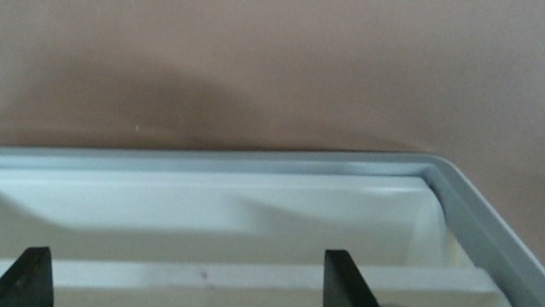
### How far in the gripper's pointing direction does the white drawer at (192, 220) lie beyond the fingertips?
9.3cm

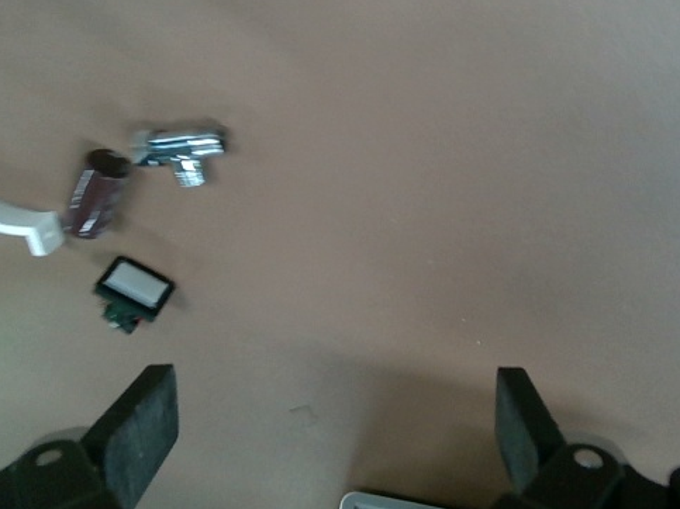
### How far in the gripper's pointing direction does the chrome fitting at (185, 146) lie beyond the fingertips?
18.6cm

